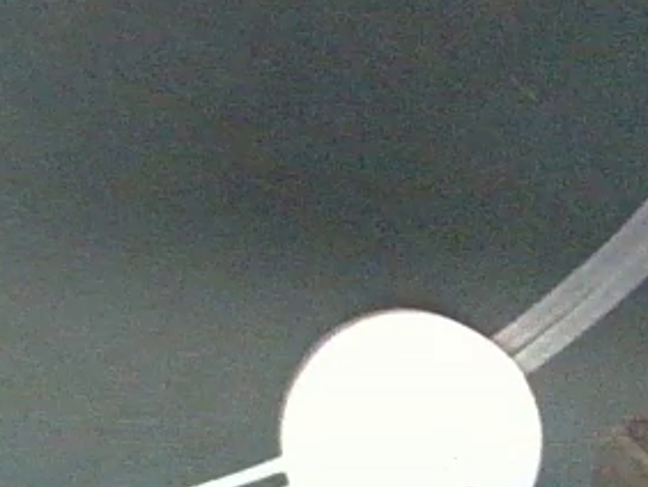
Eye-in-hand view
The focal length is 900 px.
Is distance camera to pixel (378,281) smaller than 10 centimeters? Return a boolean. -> false
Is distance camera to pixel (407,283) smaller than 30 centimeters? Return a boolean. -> true
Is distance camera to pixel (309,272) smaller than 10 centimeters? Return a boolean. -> false
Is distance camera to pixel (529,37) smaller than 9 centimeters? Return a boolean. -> false
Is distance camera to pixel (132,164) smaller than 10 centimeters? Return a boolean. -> false
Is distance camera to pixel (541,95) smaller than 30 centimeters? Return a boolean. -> true
